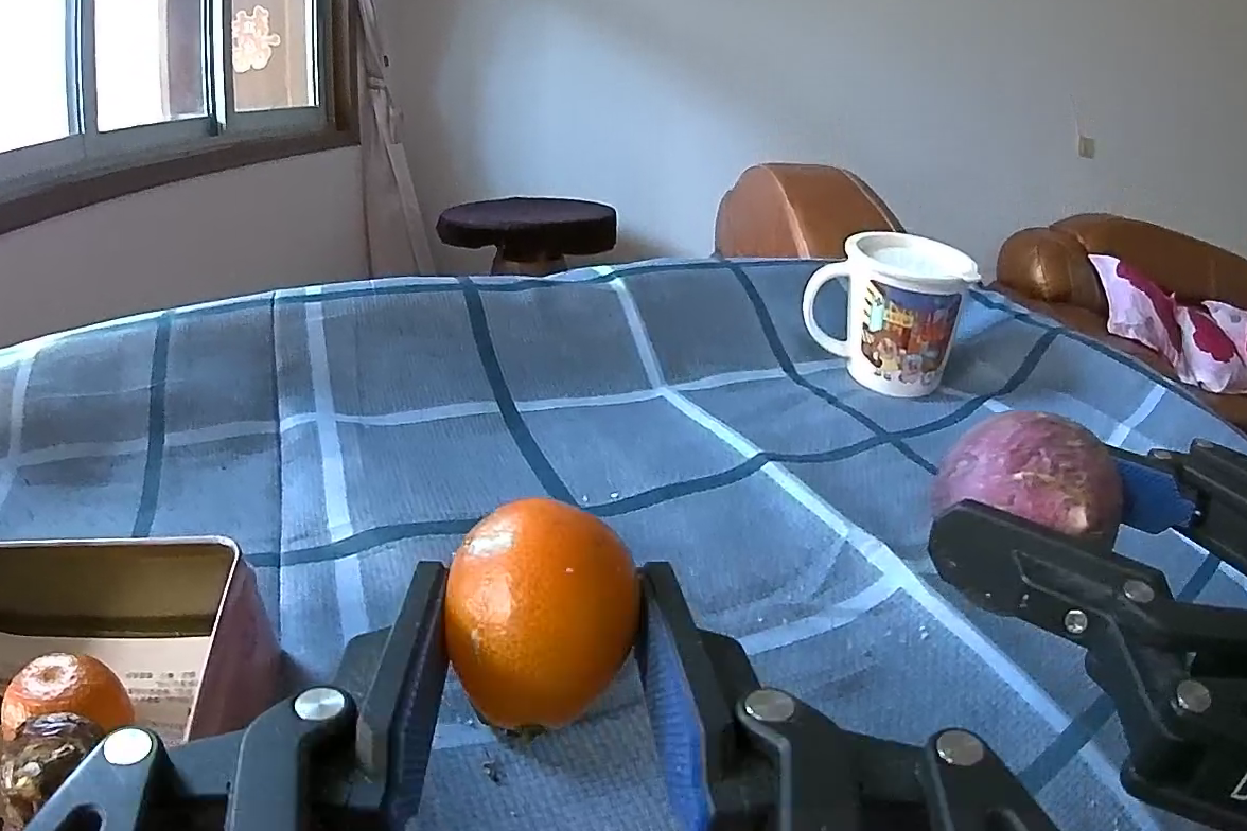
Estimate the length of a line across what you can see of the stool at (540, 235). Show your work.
Actual size ≈ 58.6 cm
Opposite edges: (438, 235), (615, 235)
Size in pixels = 615 - 438 = 177 px
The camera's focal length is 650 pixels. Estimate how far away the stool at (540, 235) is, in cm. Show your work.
Distance from the camera = focal length * actual size / size in pixels = 650 * 58.6 / 177 = 215.2 cm
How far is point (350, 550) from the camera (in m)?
0.26
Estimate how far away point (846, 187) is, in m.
1.33
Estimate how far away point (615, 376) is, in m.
0.41
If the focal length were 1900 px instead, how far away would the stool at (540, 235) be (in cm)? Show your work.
Distance from the camera = focal length * actual size / size in pixels = 1900 * 58.6 / 177 = 629.0 cm
